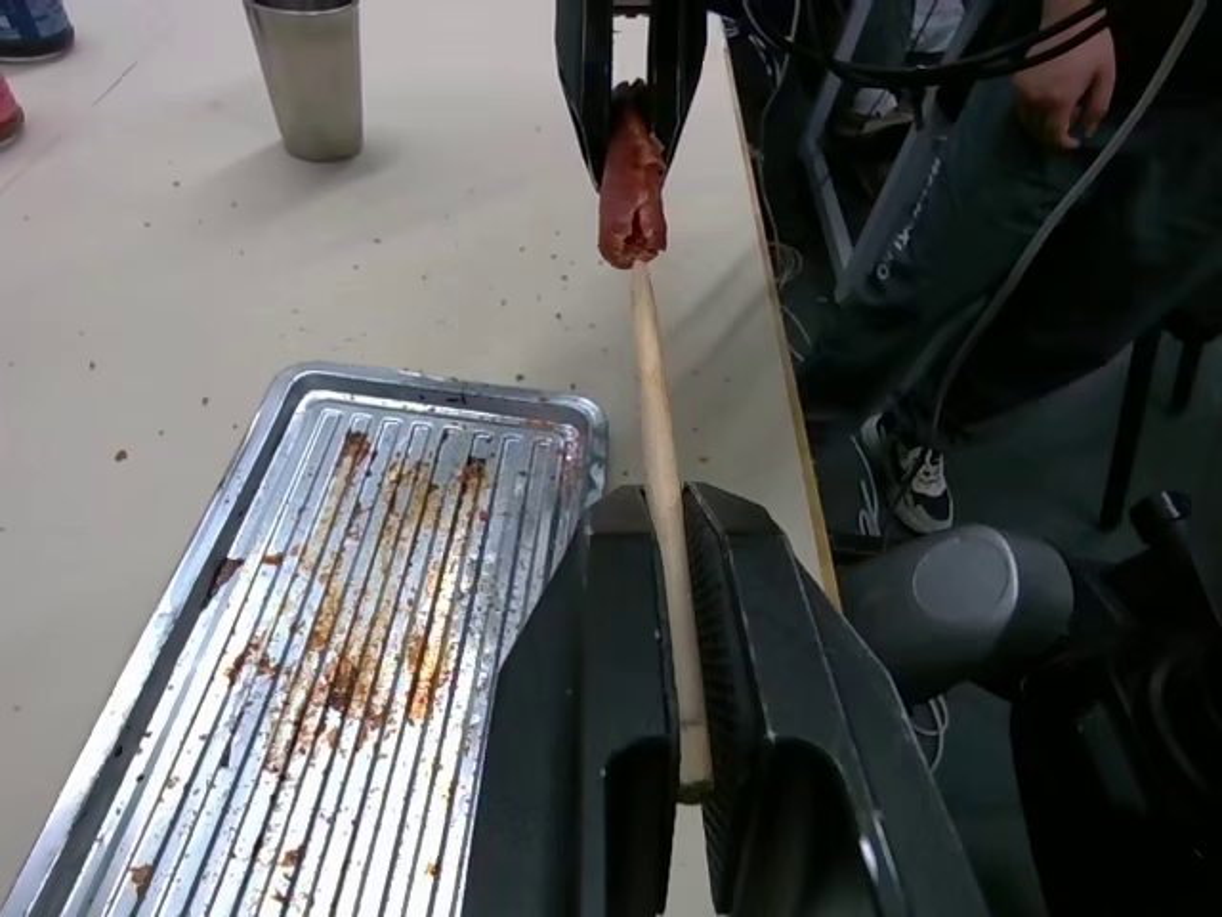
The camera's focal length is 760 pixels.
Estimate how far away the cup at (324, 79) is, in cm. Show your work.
Real size ≈ 4.9 cm
Endpoints: (266, 81), (360, 78)
Size in the image = √((360 - 266)² + (81 - 78)²) = 94 px
Distance = focal length · real size / size in the image = 760 · 4.9 / 94 = 39.6 cm
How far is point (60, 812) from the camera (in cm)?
19.8
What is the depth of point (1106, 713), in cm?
35.3
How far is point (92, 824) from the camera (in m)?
0.199
